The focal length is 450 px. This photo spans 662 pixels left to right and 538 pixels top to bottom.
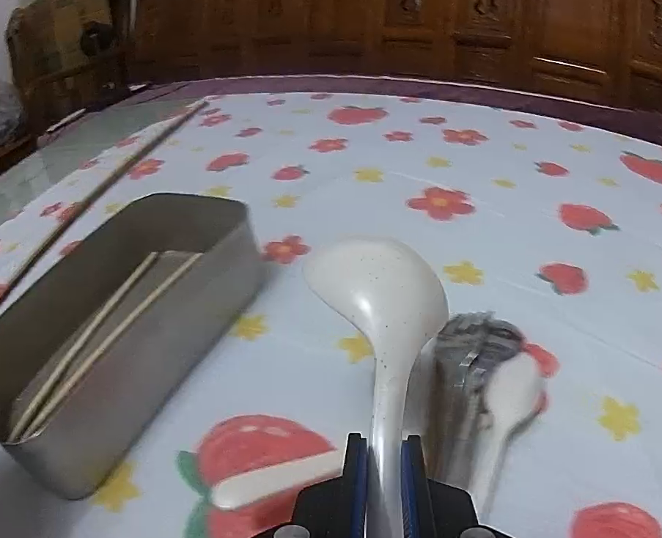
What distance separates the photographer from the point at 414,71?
4.022 feet

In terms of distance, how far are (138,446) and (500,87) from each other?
1190 millimetres

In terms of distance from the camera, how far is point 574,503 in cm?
15.8

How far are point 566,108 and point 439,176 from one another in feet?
2.499

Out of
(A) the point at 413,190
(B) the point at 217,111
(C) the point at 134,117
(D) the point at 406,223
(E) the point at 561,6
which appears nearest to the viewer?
(D) the point at 406,223

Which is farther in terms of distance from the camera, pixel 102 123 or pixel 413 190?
pixel 102 123

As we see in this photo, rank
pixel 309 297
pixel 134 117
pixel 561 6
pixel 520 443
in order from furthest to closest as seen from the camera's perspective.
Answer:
pixel 561 6
pixel 134 117
pixel 309 297
pixel 520 443

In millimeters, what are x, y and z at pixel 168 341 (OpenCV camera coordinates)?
(-89, 37, 232)

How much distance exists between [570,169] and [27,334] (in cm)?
50.4

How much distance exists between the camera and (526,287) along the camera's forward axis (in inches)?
10.90

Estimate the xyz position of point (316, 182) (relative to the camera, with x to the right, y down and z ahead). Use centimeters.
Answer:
(-1.5, -8.4, 43.2)

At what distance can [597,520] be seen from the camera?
0.489 ft

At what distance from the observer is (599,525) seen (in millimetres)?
146

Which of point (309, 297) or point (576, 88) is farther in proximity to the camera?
point (576, 88)

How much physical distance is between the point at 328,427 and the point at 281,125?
474 millimetres

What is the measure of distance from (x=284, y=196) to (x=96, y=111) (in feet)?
4.968

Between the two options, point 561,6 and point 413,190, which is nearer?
point 413,190

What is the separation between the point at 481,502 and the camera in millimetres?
162

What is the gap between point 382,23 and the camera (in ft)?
4.014

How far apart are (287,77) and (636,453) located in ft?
4.702

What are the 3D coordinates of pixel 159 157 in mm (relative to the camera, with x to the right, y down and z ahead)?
(-234, -156, 574)

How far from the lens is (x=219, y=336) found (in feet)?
0.901

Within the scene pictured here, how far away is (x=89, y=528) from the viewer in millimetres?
176
